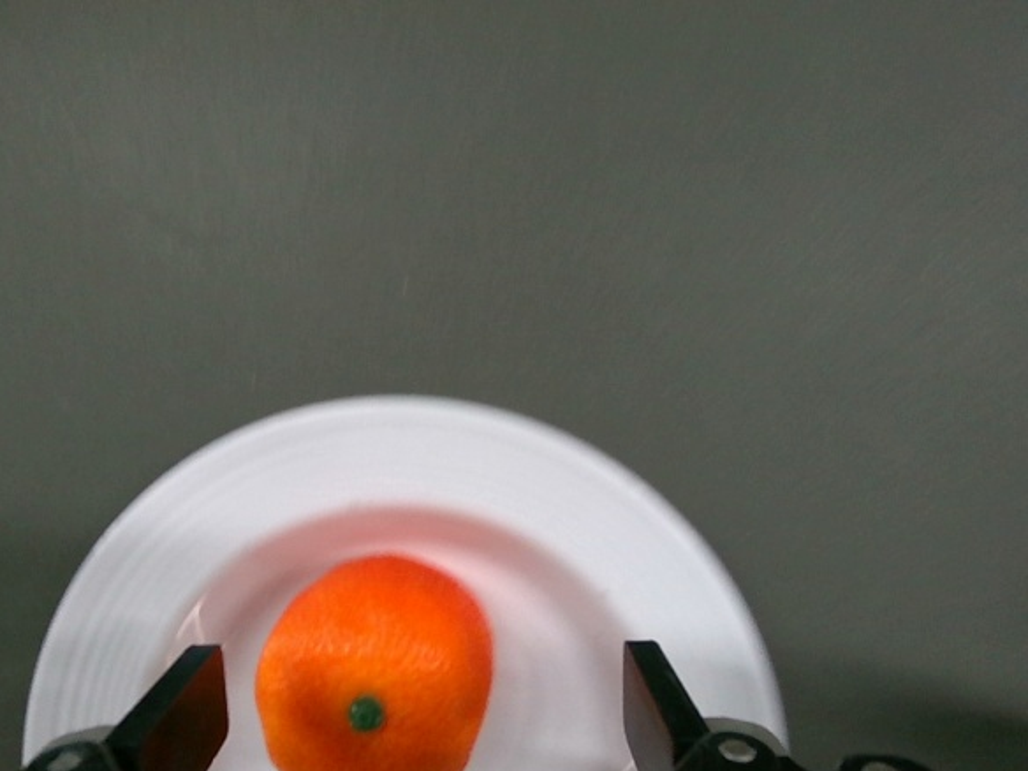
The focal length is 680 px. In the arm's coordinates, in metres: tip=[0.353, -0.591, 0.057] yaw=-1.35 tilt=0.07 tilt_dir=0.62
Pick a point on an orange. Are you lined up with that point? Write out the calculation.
Orange: at (372, 687)
Spot straight below the gripper: (429, 680)
Error right in the image ≈ -0.013 m
Error up in the image ≈ 0.000 m
Image right, in the arm's axes = (cos(yaw), sin(yaw)) = (cos(-1.35), sin(-1.35)) = (0.219, -0.976)
Image up, in the arm's axes = (-sin(yaw), cos(yaw)) = (0.976, 0.219)
Move = error right * image right + error up * image up = -0.013 * (0.219, -0.976) + 0.000 * (0.976, 0.219) = (-0.003, 0.013) m
Target = tip + move = (0.353, -0.591) + (-0.003, 0.013) = (0.350, -0.578) m
Distance to move = sqrt((-0.003)^2 + 0.013^2) = 0.013 m
Lined up (within 0.02 m)? 0.013 < 0.02, so yes
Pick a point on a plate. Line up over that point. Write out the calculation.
Plate: at (580, 562)
Spot straight below the gripper: (429, 680)
Error right in the image ≈ 0.041 m
Error up in the image ≈ 0.023 m
Image right, in the arm's axes = (cos(yaw), sin(yaw)) = (cos(-1.35), sin(-1.35)) = (0.219, -0.976)
Image up, in the arm's axes = (-sin(yaw), cos(yaw)) = (0.976, 0.219)
Move = error right * image right + error up * image up = 0.041 * (0.219, -0.976) + 0.023 * (0.976, 0.219) = (0.031, -0.035) m
Target = tip + move = (0.353, -0.591) + (0.031, -0.035) = (0.384, -0.626) m
Distance to move = sqrt(0.031^2 + (-0.035)^2) = 0.047 m
Lined up already (within 0.02 m)? 0.047 >= 0.02, so no
